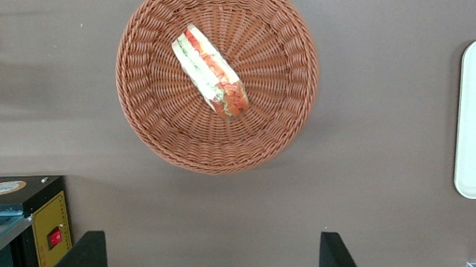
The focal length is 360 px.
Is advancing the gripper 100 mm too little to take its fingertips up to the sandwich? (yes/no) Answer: Yes
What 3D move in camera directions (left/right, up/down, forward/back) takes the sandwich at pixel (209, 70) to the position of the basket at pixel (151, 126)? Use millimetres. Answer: Left 97 mm, down 74 mm, forward 87 mm
